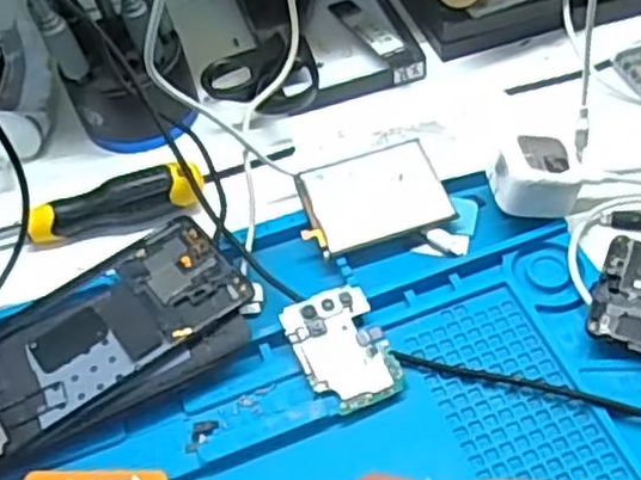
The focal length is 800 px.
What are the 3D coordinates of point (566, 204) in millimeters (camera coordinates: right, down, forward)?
(136, -20, 440)

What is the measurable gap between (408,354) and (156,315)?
0.13 metres

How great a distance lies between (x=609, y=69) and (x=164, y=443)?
37.6cm

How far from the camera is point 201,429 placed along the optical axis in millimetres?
392

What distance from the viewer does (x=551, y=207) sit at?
0.44m

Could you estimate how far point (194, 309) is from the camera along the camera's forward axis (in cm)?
42.2

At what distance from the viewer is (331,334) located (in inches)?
16.22

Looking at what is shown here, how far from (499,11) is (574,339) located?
254mm

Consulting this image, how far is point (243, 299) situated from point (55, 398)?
104mm

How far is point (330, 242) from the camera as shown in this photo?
45.3cm

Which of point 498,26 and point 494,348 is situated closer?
point 494,348

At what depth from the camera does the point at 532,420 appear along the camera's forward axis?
15.09 inches

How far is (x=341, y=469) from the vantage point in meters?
0.38

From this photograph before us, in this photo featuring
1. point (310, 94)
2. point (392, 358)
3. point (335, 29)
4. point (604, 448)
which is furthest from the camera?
point (335, 29)

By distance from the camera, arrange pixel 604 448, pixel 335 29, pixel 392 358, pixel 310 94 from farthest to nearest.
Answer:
1. pixel 335 29
2. pixel 310 94
3. pixel 392 358
4. pixel 604 448

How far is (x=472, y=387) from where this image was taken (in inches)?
15.69

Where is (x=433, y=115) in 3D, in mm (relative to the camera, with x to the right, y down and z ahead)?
(74, -82, 528)

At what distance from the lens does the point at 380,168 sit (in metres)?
0.48

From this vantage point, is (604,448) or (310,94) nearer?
(604,448)

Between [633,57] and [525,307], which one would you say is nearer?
[525,307]

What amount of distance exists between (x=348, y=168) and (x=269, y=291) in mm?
90

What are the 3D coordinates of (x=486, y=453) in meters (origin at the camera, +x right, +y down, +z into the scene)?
(0.079, 0.102, 0.375)

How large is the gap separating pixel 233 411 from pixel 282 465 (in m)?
0.04
